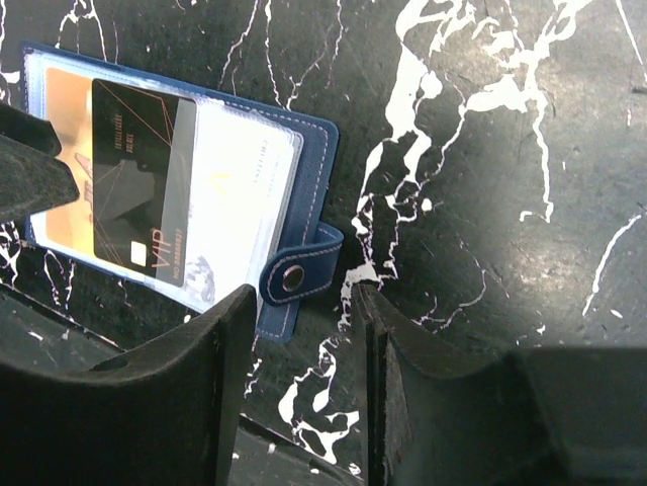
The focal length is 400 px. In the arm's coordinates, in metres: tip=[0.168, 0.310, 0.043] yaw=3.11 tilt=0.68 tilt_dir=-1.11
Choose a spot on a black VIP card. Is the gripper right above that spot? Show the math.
Black VIP card: at (143, 127)
Where the gripper would land: (302, 291)
Error right in the picture ≈ -0.083 m
Error up in the picture ≈ 0.059 m
Picture right, in the arm's axes = (cos(yaw), sin(yaw)) = (cos(3.11), sin(3.11)) = (-1.000, 0.032)
Picture up, in the arm's axes = (-sin(yaw), cos(yaw)) = (-0.032, -1.000)
Move = error right × picture right + error up × picture up = -0.083 × (-1.000, 0.032) + 0.059 × (-0.032, -1.000) = (0.081, -0.062) m
Target = tip + move = (0.168, 0.310) + (0.081, -0.062) = (0.249, 0.248) m
Distance to move = √(0.081² + (-0.062)²) = 0.102 m
Lined up (within 0.02 m)? 0.102 ≥ 0.02, so no
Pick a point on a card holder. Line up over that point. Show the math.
Card holder: at (299, 270)
Where the gripper would land: (302, 291)
Error right in the picture ≈ 0.000 m
Error up in the picture ≈ 0.010 m
Picture right, in the arm's axes = (cos(yaw), sin(yaw)) = (cos(3.11), sin(3.11)) = (-1.000, 0.032)
Picture up, in the arm's axes = (-sin(yaw), cos(yaw)) = (-0.032, -1.000)
Move = error right × picture right + error up × picture up = 0.000 × (-1.000, 0.032) + 0.010 × (-0.032, -1.000) = (0.000, -0.010) m
Target = tip + move = (0.168, 0.310) + (0.000, -0.010) = (0.168, 0.300) m
Distance to move = √(0.000² + (-0.010)²) = 0.010 m
Lined up before moving (within 0.02 m)? 0.010 < 0.02, so yes
